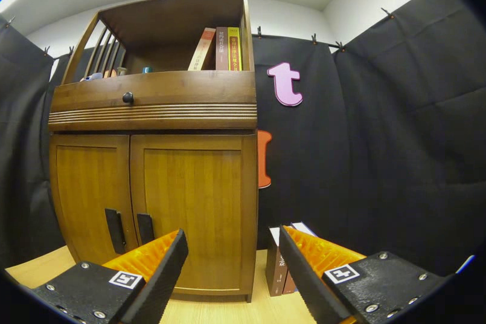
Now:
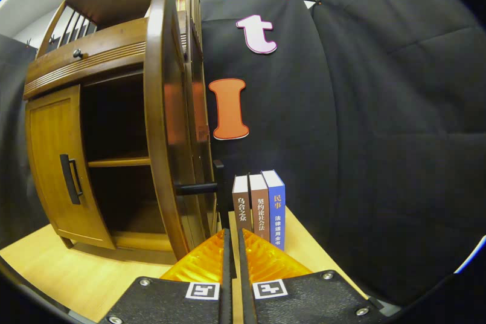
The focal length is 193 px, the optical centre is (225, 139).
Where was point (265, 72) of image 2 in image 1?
[290, 125]
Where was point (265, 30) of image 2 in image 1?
[293, 80]
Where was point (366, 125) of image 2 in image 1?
[376, 178]
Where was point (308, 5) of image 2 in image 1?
[332, 51]
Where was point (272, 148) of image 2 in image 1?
[291, 197]
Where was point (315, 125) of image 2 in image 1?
[330, 176]
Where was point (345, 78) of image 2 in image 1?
[361, 133]
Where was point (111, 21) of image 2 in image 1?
[145, 48]
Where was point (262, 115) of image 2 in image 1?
[284, 167]
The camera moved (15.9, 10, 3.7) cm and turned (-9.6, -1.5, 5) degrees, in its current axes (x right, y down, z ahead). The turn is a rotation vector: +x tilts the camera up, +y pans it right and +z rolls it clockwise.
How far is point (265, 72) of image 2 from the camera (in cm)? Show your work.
Match in image 1: (290, 125)
Lens distortion: too large to triangulate
Depth by eye ~ 89.7 cm
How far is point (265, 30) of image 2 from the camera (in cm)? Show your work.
Match in image 1: (293, 80)
Lens distortion: too large to triangulate
Depth by eye ~ 89.7 cm
